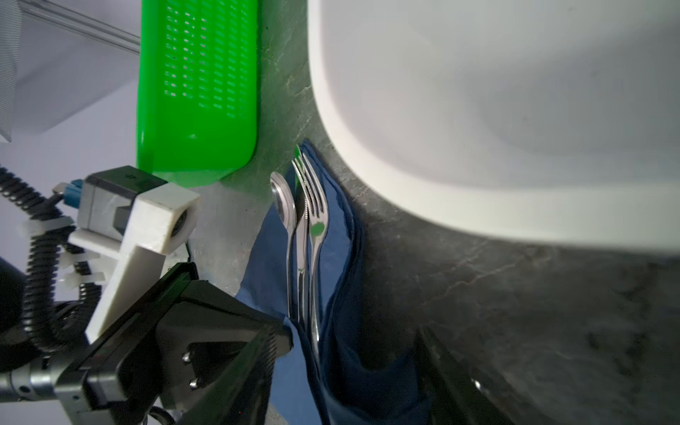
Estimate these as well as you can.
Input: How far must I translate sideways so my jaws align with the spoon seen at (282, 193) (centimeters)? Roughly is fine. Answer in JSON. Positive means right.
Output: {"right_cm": -5}
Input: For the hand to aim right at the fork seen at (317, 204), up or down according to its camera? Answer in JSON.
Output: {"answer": "up"}
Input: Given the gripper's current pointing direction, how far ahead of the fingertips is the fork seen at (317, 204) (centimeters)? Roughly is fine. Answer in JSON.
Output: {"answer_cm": 9}
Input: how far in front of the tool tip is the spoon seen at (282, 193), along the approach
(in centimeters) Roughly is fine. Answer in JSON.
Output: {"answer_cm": 11}
